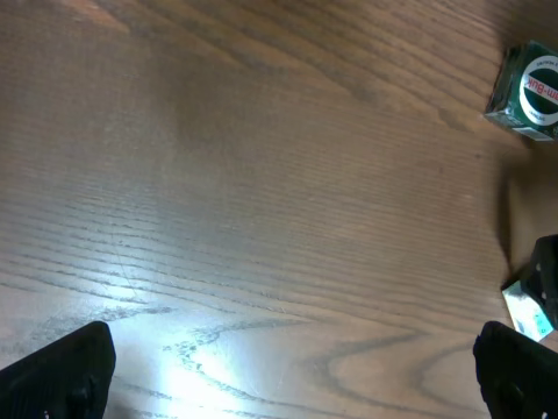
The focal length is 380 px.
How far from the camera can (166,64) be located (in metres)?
0.26

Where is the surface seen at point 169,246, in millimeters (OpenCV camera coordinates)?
(-79, 26, 274)

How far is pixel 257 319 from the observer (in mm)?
296

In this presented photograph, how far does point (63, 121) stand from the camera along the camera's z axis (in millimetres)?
248

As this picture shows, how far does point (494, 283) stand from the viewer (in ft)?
1.14

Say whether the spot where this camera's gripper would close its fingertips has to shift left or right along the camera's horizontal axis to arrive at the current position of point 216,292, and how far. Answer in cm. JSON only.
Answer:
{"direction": "left", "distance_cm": 4.9}

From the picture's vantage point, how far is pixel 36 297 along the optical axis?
10.13 inches

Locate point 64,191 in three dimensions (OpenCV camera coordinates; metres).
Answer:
(-0.142, -0.012, 0.253)

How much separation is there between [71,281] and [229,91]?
0.17 m

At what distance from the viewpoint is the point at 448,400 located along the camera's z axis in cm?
35.2

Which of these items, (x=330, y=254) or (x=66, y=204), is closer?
(x=66, y=204)

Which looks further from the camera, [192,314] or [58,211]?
[192,314]

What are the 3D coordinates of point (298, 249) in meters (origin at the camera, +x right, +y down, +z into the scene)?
(0.015, 0.031, 0.297)

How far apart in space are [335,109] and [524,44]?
16.7 cm

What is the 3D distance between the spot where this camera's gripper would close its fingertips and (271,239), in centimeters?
19.6

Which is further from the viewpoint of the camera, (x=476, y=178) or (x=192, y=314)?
(x=476, y=178)

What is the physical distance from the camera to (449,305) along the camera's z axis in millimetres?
337

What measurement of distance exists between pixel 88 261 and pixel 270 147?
0.15 meters

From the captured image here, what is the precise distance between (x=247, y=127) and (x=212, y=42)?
0.203ft

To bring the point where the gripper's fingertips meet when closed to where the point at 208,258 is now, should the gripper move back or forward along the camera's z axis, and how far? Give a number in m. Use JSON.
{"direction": "forward", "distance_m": 0.186}

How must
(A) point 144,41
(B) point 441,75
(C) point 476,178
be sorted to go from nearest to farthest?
(A) point 144,41, (B) point 441,75, (C) point 476,178

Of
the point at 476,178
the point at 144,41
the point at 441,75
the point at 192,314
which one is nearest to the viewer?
the point at 144,41

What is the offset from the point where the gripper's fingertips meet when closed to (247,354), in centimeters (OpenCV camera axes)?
(-2.7, 8.0, 20.3)

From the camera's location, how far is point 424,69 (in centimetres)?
30.2

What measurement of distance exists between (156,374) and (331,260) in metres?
0.16

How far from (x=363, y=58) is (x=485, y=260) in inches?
8.34

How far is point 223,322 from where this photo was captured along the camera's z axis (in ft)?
0.95
